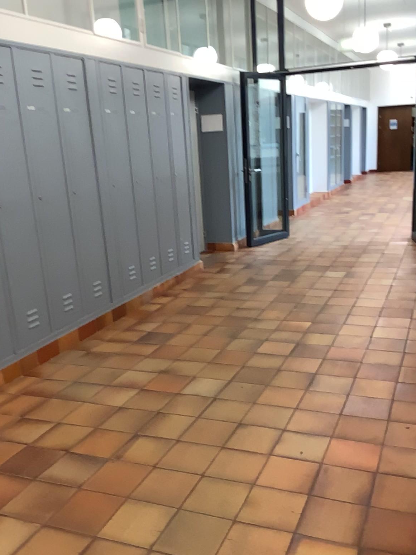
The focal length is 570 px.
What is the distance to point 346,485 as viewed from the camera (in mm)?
2456

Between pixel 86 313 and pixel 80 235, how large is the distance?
64cm

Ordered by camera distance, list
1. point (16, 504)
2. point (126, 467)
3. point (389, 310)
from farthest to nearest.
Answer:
point (389, 310), point (126, 467), point (16, 504)

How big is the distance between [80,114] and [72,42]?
20.9 inches

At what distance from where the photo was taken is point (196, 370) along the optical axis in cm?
380

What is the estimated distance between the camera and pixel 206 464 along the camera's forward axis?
2.69m

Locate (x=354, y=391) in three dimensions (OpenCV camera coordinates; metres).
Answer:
(0.87, 0.67, 3.35)

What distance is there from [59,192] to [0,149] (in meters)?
0.66

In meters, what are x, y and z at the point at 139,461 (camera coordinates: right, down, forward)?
(-0.33, 0.89, 2.75)

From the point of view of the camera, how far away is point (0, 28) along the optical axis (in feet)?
12.1

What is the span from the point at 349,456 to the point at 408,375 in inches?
40.6

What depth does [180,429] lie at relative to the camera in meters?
3.04

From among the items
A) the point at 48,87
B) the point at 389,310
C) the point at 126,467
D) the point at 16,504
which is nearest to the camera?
the point at 16,504

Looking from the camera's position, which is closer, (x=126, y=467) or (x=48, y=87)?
(x=126, y=467)

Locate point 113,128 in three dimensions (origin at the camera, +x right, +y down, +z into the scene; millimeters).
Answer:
(-811, -1276, 4917)

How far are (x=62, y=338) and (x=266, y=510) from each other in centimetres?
258

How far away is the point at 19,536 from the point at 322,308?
3.22 meters

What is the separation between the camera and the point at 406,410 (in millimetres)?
3087

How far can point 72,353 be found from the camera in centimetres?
422

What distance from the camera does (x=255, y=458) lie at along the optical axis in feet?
8.90

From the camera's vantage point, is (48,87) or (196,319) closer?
(48,87)

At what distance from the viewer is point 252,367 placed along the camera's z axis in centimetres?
379
